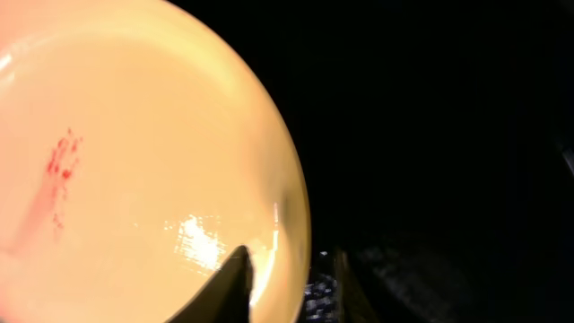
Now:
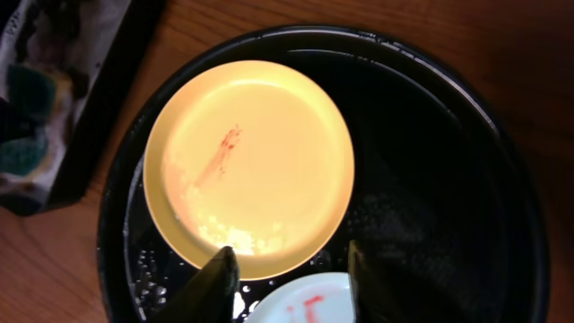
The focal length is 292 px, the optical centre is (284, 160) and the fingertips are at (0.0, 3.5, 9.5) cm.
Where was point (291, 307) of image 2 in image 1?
out of view
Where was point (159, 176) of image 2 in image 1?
out of view
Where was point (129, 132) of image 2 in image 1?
out of view
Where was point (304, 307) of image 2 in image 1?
out of view
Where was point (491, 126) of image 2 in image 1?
out of view
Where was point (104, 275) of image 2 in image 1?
out of view
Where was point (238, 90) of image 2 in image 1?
[56, 52]
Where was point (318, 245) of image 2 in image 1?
out of view
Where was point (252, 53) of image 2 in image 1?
out of view
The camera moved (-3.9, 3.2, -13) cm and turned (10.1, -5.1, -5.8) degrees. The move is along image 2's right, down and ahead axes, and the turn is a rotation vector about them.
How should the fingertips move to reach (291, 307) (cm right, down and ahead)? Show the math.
Same point in image 1: out of view, so can't triangulate
Estimated depth ~ 23.0 cm
Right of the camera = (x - centre x) * depth / focal length = (291 - 284) * 23.0 / 292 = 0.6 cm
Down from the camera = (y - centre y) * depth / focal length = (307 - 160) * 23.0 / 292 = 11.6 cm
From the fingertips = (right, down, depth) - fingertips = (0.6, 11.6, 23.0) - (0.0, 3.5, 9.5) = (0.6, 8.1, 13.5) cm
Would closing now pinch that exact spot? no
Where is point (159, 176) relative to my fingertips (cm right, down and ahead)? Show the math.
Same point in image 1: out of view, so can't triangulate
Estimated depth ~ 27.1 cm
Right of the camera = (x - centre x) * depth / focal length = (159 - 284) * 27.1 / 292 = -11.6 cm
Down from the camera = (y - centre y) * depth / focal length = (176 - 160) * 27.1 / 292 = 1.5 cm
From the fingertips = (right, down, depth) - fingertips = (-11.6, 1.5, 27.1) - (0.0, 3.5, 9.5) = (-11.6, -2.0, 17.6) cm
Would closing now pinch that exact spot? no
